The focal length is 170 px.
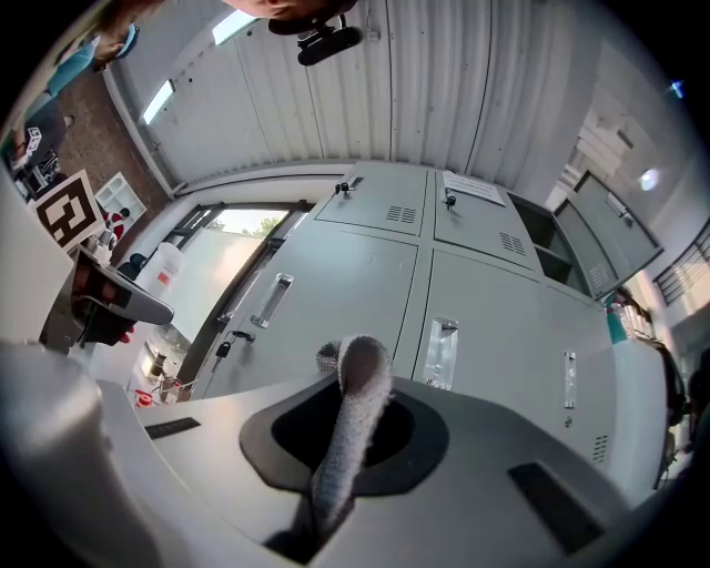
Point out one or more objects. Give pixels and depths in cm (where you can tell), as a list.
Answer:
- doors (332,294): 28.1 cm
- cloth (354,427)

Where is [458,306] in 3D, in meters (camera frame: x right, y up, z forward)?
(0.172, -0.035, 0.249)

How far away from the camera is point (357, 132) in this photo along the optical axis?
1.32 m

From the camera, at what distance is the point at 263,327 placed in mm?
255

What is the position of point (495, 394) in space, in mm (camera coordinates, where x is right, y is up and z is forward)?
(200, -155, 171)

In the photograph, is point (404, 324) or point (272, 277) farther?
point (272, 277)

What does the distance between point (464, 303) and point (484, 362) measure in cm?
9.9

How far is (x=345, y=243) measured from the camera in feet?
1.14

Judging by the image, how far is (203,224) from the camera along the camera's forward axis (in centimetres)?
205.8

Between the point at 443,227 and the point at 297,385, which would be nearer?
the point at 297,385

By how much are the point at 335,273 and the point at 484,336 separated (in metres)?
0.27

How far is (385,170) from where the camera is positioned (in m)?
0.56

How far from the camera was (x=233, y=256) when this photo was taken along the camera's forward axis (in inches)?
60.56

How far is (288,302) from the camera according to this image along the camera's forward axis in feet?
0.92

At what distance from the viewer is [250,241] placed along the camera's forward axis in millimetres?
1656

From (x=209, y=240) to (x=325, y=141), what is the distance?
1.93 m

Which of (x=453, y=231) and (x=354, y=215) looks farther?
(x=354, y=215)

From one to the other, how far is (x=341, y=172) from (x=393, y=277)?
1.73m
